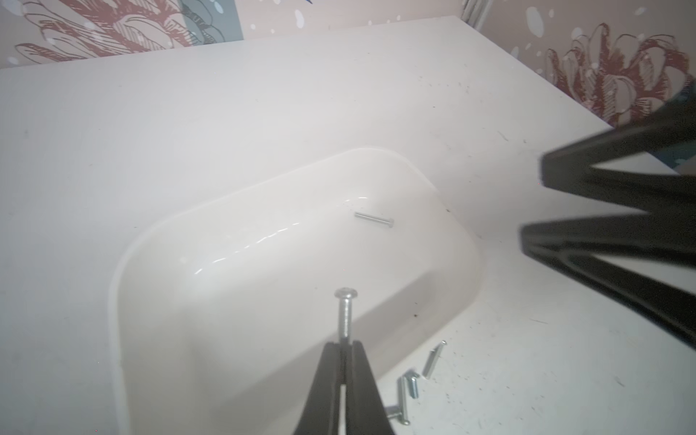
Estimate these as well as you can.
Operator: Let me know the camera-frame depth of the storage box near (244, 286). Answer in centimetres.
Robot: 22.2 cm
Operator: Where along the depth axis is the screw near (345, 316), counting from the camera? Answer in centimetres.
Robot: 8.5 cm
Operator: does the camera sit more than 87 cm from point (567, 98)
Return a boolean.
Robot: false
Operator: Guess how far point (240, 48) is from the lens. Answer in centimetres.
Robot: 43.9 cm
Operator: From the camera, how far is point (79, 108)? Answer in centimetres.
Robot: 32.3 cm
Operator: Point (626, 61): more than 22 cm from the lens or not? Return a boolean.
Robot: true
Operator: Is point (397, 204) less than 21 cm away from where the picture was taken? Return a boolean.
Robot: false
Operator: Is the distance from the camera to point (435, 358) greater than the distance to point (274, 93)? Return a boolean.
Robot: false
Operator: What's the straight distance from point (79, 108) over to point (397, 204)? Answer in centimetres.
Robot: 43.3 cm
